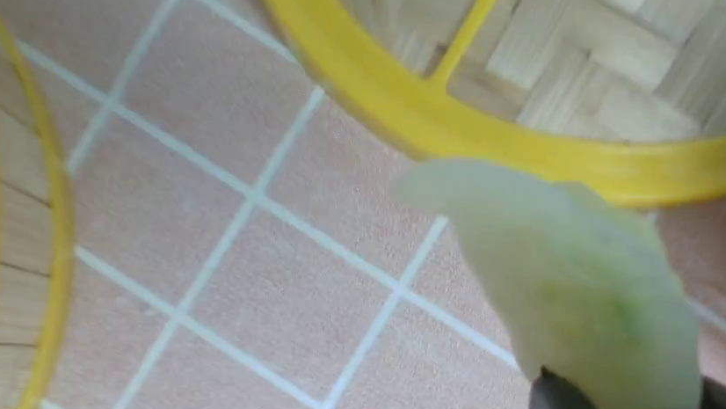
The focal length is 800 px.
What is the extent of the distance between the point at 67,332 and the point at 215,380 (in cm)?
4.3

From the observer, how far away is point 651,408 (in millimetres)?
107

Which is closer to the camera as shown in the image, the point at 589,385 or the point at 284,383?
the point at 589,385

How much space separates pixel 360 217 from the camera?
22.4 centimetres

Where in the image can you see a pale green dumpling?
[572,301]

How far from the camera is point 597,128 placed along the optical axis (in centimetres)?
21.9

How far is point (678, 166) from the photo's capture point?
0.697ft

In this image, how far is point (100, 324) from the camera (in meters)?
0.215

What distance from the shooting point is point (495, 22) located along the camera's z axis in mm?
222

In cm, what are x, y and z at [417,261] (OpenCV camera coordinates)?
(1.5, 1.6, 22.3)

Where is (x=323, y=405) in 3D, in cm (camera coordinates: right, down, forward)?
(-1.1, 5.5, 21.6)

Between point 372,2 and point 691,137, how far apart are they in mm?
92

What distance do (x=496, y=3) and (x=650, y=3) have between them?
0.041 meters

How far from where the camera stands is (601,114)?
8.64 inches

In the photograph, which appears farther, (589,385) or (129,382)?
(129,382)

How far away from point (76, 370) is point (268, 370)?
0.053m

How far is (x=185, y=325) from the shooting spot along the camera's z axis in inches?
8.51
